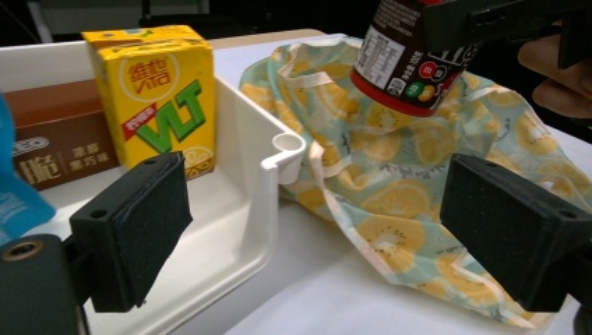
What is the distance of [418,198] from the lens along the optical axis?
20.6 cm

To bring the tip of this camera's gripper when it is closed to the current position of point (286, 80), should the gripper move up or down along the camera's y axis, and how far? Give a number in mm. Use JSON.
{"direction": "up", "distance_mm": 61}

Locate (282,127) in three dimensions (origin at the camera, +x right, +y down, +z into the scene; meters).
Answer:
(-0.008, -0.024, 0.181)

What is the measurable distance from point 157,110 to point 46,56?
10.5 centimetres

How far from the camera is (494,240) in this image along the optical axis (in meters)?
0.080

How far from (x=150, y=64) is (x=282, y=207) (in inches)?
5.33

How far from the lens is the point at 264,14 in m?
1.163

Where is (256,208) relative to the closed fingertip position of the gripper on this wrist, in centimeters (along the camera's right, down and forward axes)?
(-3.2, 2.1, 6.1)

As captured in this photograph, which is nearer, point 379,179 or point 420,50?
point 420,50

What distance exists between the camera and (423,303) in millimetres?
197

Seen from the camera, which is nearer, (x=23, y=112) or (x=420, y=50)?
(x=420, y=50)

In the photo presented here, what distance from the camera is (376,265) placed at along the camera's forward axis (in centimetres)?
18.4

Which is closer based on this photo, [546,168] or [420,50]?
[420,50]

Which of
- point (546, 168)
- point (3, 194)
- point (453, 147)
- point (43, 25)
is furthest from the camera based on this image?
point (43, 25)

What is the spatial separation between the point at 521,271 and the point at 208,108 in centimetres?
19.5

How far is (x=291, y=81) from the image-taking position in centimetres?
20.2

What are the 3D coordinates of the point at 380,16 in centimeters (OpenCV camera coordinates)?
(5.0, -9.0, 17.9)

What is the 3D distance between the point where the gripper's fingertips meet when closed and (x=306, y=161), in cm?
7.0

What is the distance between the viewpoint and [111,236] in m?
0.060

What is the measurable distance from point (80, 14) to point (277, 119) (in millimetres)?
1616

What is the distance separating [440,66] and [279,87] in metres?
0.101

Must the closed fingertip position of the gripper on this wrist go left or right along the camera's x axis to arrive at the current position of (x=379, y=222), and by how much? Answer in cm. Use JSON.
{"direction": "right", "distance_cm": 4.0}

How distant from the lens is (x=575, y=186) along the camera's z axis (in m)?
0.282

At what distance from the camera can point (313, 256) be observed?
21.2cm

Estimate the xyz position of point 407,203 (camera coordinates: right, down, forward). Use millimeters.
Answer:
(74, 23, 201)

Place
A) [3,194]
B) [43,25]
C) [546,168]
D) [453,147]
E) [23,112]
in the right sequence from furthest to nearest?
[43,25]
[546,168]
[453,147]
[23,112]
[3,194]

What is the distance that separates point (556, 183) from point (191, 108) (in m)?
0.340
